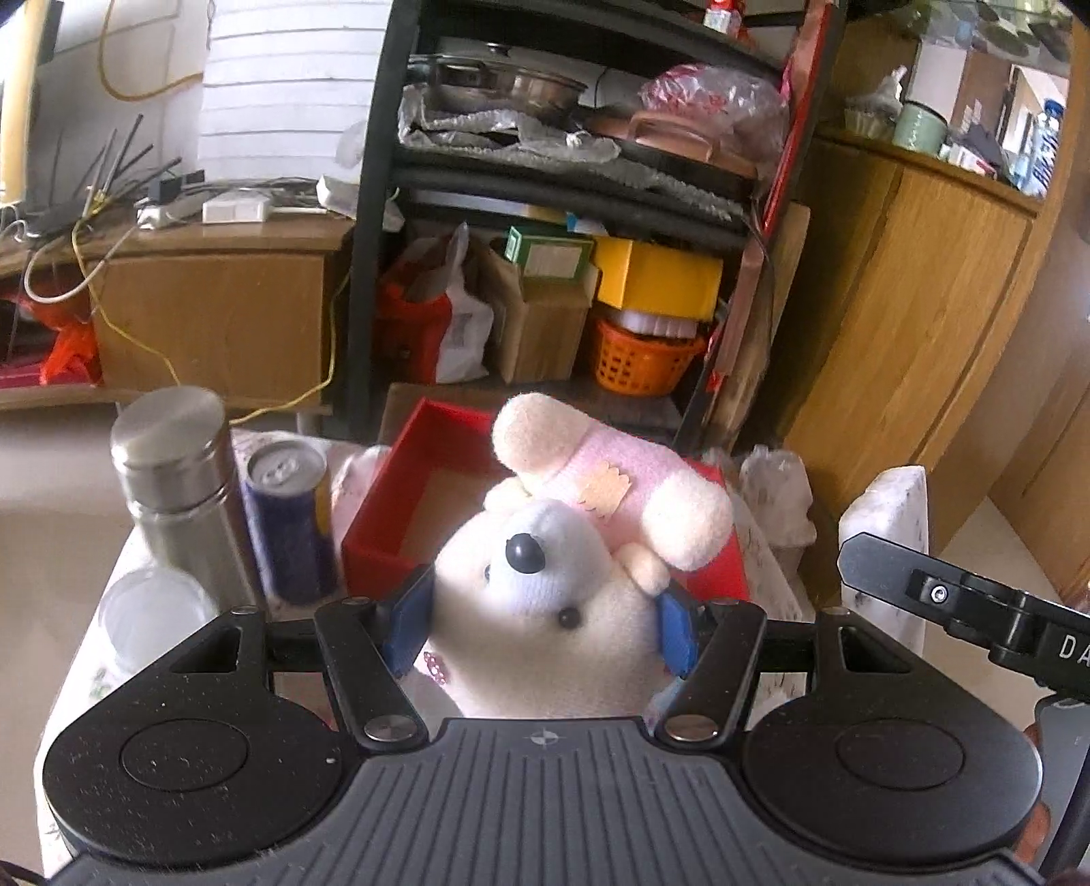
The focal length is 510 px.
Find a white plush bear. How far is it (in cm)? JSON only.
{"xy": [543, 625], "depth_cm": 11.4}
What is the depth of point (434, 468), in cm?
46.6
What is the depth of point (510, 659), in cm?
11.4
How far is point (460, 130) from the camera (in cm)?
51.0
